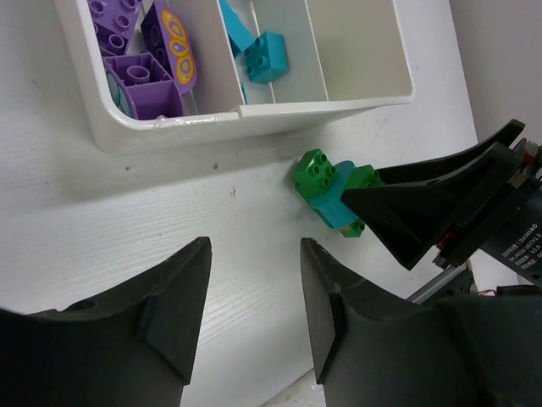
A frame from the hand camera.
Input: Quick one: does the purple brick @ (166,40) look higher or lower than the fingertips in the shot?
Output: Higher
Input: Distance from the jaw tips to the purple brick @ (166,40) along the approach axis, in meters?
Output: 0.145 meters
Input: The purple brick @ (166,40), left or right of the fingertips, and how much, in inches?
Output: Left: 2.6 inches
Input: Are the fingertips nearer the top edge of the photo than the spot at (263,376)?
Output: Yes
